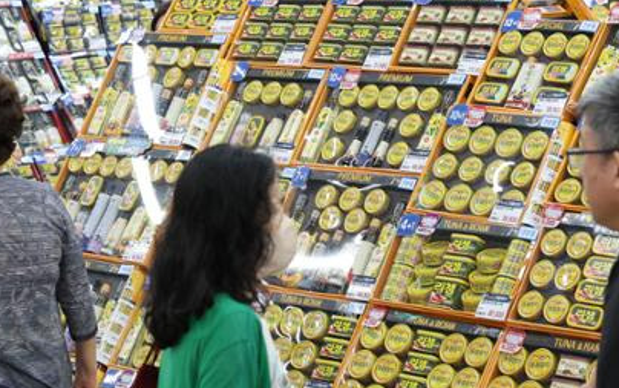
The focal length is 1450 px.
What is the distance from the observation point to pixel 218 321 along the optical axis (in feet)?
9.11

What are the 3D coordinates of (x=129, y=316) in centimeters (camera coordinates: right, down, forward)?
(-64, 44, 515)

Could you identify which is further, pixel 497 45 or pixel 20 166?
pixel 20 166

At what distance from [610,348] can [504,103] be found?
90.1 inches

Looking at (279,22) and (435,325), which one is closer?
(435,325)

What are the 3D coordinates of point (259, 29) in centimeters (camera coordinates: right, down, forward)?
(-19, -63, 560)

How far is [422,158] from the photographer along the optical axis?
482cm

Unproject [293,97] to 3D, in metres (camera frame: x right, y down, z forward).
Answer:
(-0.06, -0.35, 5.31)

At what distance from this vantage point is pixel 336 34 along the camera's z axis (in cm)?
535

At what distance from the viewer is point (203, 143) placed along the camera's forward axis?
17.8 feet

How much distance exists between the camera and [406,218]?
4.66 m

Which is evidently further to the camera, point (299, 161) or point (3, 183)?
point (299, 161)

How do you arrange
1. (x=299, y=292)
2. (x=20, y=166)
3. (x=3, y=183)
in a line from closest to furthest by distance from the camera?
(x=3, y=183)
(x=299, y=292)
(x=20, y=166)

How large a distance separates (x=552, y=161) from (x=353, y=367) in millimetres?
890

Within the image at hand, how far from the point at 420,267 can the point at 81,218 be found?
1.66 metres

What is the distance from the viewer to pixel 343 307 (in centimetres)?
469

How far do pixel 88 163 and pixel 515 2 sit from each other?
6.05 ft

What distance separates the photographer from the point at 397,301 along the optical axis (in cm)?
458

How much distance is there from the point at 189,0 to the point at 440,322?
216 cm

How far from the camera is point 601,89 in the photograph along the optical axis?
2500 mm

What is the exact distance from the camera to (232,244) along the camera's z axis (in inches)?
111

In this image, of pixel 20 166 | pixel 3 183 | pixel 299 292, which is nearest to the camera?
pixel 3 183

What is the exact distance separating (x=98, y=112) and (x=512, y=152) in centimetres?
196
